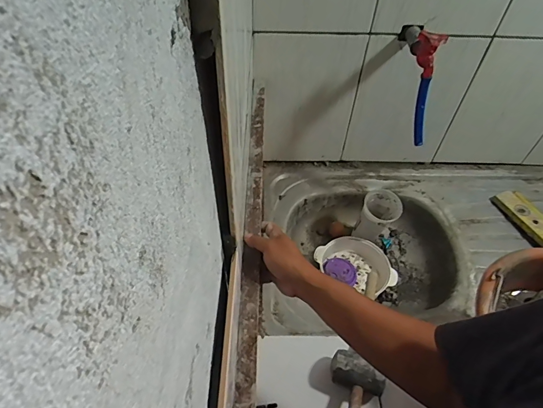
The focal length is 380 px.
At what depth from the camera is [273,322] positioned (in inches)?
30.05

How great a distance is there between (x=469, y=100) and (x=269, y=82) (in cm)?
55.2

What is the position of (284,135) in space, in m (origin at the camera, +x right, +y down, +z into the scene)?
(0.033, -0.176, 0.967)

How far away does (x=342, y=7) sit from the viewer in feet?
2.33

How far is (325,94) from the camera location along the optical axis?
0.87m

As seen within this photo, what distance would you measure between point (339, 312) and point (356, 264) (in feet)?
1.70

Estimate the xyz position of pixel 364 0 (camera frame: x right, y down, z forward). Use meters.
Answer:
(0.177, -0.385, 0.712)

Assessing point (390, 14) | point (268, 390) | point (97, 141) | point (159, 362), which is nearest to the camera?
point (97, 141)

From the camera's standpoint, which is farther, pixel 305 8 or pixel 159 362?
pixel 305 8

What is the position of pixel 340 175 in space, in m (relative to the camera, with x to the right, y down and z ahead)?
(0.187, -0.077, 1.018)

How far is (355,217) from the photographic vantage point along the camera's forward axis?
41.45 inches

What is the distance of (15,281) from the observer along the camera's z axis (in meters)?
0.07

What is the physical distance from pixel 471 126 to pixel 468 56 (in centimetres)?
28.6

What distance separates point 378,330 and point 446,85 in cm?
73.3

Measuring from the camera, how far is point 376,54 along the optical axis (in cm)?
79.3

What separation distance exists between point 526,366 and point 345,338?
24.0 centimetres

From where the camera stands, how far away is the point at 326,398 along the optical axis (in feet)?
2.15

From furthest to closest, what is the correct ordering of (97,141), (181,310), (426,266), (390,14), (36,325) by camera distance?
(426,266) → (390,14) → (181,310) → (97,141) → (36,325)

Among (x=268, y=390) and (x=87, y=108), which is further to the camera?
(x=268, y=390)

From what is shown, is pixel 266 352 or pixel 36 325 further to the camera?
pixel 266 352

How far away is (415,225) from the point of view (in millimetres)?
1003

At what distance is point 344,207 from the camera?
1027 mm

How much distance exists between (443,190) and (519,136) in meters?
0.32
